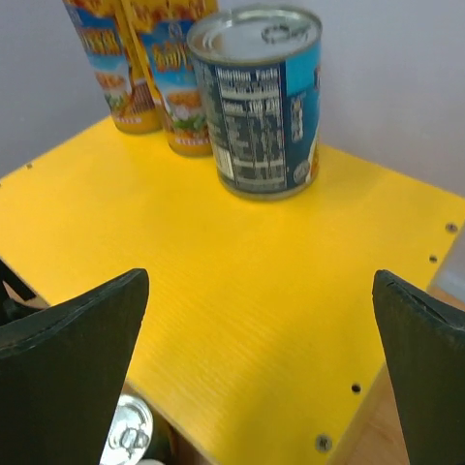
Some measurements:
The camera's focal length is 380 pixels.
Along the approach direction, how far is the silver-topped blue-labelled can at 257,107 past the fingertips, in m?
0.125 m.
